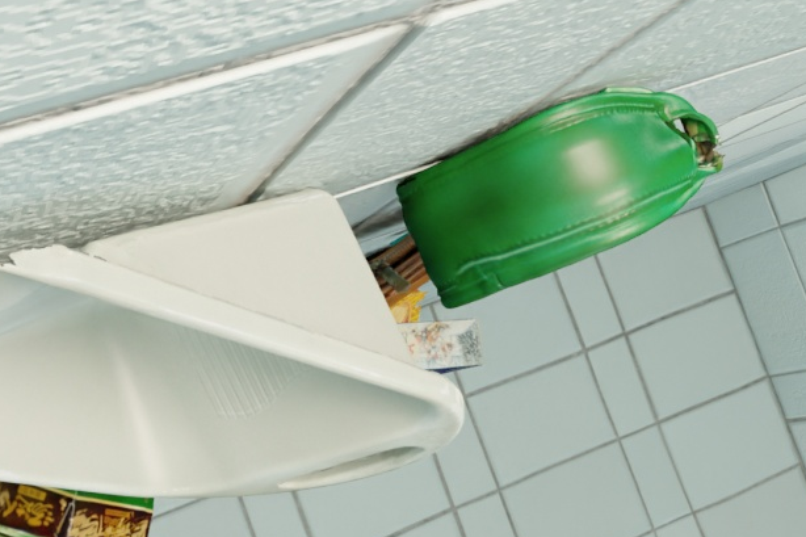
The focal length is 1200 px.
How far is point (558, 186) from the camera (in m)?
0.539
